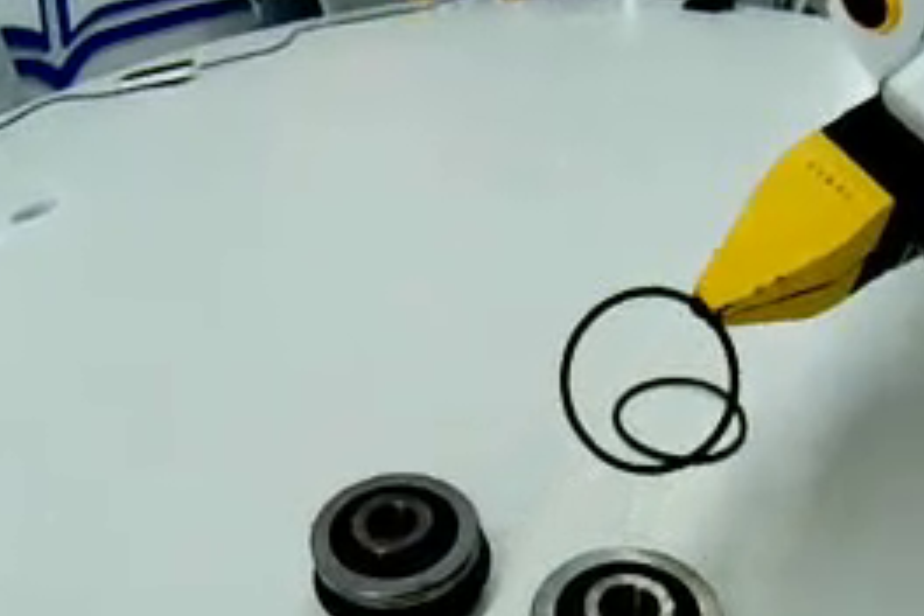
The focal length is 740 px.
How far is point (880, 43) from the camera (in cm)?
21.3
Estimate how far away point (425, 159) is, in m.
0.463
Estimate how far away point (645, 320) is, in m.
0.291
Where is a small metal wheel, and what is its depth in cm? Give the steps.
Pixel: (404, 554)
Edges: (313, 556), (488, 556)
Apparent size = 488 - 313 = 175 px
True size ≈ 4.1 cm
Depth = focal length · true size / apparent size = 740 · 4.1 / 175 = 17.3 cm
